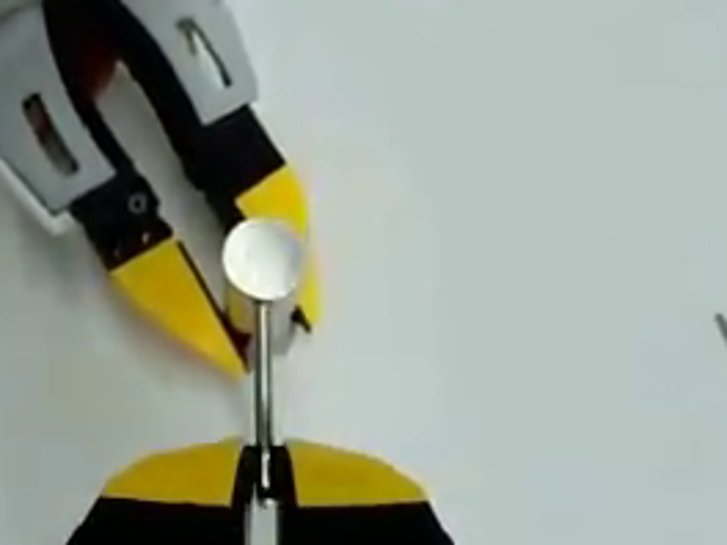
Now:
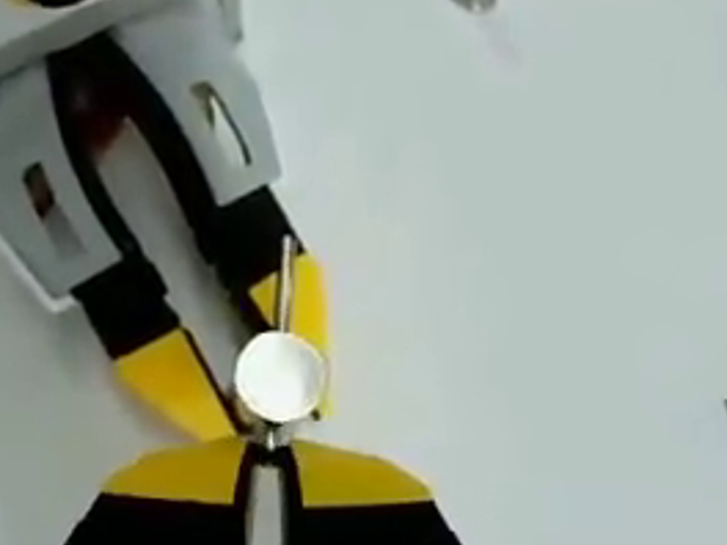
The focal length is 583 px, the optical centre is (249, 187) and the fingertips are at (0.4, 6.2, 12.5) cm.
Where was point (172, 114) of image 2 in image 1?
[158, 46]
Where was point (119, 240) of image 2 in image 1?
[113, 159]
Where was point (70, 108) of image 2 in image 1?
[65, 50]
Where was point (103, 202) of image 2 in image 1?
[98, 126]
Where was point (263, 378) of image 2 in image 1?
[249, 257]
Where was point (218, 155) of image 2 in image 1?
[201, 81]
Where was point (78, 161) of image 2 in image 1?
[74, 91]
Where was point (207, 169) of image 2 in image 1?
[192, 93]
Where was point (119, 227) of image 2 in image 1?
[113, 147]
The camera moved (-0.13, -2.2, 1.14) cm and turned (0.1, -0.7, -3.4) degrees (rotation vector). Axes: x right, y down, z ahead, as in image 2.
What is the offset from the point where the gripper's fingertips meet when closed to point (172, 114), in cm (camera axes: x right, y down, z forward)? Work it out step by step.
Match in image 1: (158, 46)
Lens distortion: small
Corrected for the turn = (158, 46) rotated by (-0.1, 0.7, 3.4) degrees = (174, 42)
Shift in y = 42 - 114 = -72 px
Pixels from centre = 42 - 187 = -145 px
Depth = (focal length * move down - pixels from centre * move ahead) / shift = (583 * (-2.2) - (-145) * 1.14) / (-72) = (-1282.6 - (-165.3)) / (-72) = -1117.3 / (-72) = 15.5 cm
Right of the camera = (x - centre x) * depth / focal length = (172 - 249) * 15.5 / 583 = -2.0 cm
Down from the camera = (y - centre y) * depth / focal length = (114 - 187) * 15.5 / 583 = -1.9 cm
Offset = (right, down, depth) - fingertips = (-2.0, -1.9, 15.5) - (0.4, 6.2, 12.5) = (-2.4, -8.1, 3.0) cm
Is that point where the fingertips would close? no
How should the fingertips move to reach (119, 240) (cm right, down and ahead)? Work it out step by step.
Match in image 1: (113, 159)
Lens distortion: small
Corrected for the turn = (113, 159) rotated by (-0.1, 0.7, 3.4) degrees = (122, 152)
Shift in y = 152 - 240 = -88 px
Pixels from centre = 152 - 187 = -35 px
Depth = (focal length * move down - pixels from centre * move ahead) / shift = (583 * (-2.2) - (-35) * 1.14) / (-88) = (-1282.6 - (-39.9)) / (-88) = -1242.7 / (-88) = 14.1 cm
Right of the camera = (x - centre x) * depth / focal length = (119 - 249) * 14.1 / 583 = -3.1 cm
Down from the camera = (y - centre y) * depth / focal length = (240 - 187) * 14.1 / 583 = 1.3 cm
Offset = (right, down, depth) - fingertips = (-3.1, 1.3, 14.1) - (0.4, 6.2, 12.5) = (-3.5, -4.9, 1.6) cm
Is that point where the fingertips would close? no
